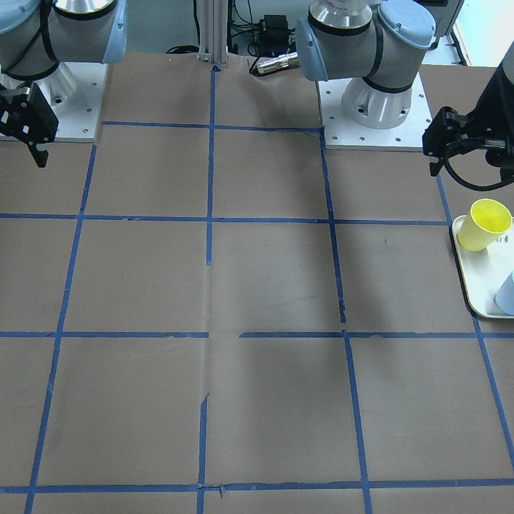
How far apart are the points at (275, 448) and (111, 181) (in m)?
0.598
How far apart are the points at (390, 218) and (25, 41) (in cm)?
77.0
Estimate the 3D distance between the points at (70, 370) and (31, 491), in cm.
18.0
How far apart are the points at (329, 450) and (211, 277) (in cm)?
35.4
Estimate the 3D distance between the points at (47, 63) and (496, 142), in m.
0.861
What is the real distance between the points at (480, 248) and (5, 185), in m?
0.936
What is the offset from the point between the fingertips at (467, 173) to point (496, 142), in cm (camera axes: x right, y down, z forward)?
-4.9, 0.0, -17.1
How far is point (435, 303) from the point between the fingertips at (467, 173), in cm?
32.2
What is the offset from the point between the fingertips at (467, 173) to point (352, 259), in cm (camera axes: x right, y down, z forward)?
-8.9, 11.1, 29.3
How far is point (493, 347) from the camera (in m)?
0.865
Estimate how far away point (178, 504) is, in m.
0.719
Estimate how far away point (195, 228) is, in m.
0.955
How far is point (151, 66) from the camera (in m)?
1.170
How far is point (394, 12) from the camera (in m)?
0.928
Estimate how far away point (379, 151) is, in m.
1.083
